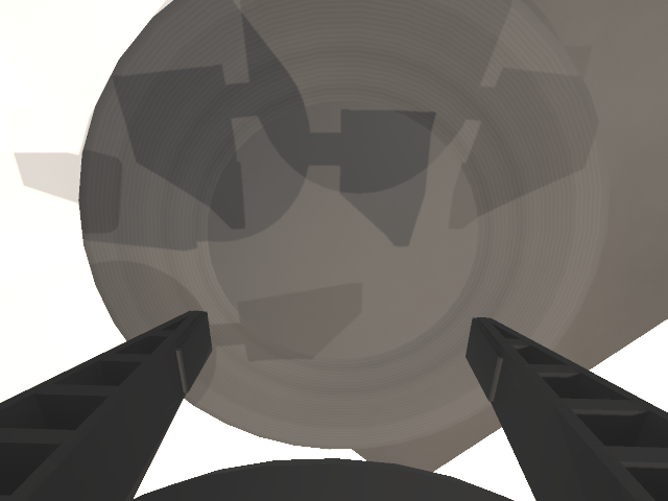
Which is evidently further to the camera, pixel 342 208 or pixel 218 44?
pixel 342 208

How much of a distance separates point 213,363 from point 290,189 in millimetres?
106

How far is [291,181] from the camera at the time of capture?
163 mm

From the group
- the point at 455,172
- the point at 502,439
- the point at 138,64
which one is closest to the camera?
the point at 138,64

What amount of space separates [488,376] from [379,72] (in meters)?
0.125

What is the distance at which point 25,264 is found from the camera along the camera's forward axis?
18.4 centimetres

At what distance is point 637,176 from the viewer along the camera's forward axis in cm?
16.6

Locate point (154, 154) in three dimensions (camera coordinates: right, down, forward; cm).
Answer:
(-8.0, -4.2, 15.0)

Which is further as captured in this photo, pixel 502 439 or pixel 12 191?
pixel 502 439

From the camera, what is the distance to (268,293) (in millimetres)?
183

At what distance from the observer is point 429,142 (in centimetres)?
15.7

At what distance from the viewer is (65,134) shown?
0.161 metres

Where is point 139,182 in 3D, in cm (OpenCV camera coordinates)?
(-8.8, -3.1, 15.3)

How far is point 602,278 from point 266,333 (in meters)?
0.188

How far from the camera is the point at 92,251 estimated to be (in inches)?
6.19

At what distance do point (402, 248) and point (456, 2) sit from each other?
10.4cm

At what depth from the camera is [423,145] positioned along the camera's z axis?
157 millimetres

